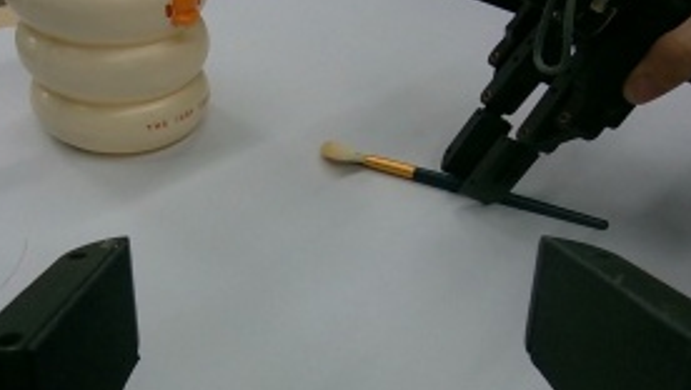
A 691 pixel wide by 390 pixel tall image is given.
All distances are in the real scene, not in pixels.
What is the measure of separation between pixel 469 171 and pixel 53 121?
233 mm

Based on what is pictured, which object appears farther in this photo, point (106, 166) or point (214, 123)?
point (214, 123)

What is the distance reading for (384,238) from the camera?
0.281 metres

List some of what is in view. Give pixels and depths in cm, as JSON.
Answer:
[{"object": "cream ringed cup", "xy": [116, 48], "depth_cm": 26.0}]

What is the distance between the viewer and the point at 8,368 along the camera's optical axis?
60 mm

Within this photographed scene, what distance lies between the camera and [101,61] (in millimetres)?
260

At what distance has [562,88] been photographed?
259 mm

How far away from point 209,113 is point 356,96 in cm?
10.8

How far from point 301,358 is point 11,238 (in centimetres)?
14.7

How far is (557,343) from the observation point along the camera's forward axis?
0.310ft

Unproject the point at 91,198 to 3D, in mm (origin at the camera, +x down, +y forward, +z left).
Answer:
(2, 269, 131)

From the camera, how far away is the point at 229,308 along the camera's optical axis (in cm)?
22.9

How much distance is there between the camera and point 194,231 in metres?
0.263

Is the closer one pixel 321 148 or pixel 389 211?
pixel 389 211

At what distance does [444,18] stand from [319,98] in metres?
0.214

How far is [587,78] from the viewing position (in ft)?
0.822

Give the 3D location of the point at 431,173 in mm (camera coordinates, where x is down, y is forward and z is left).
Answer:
(-12, 321, -49)

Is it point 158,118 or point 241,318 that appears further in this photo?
point 158,118
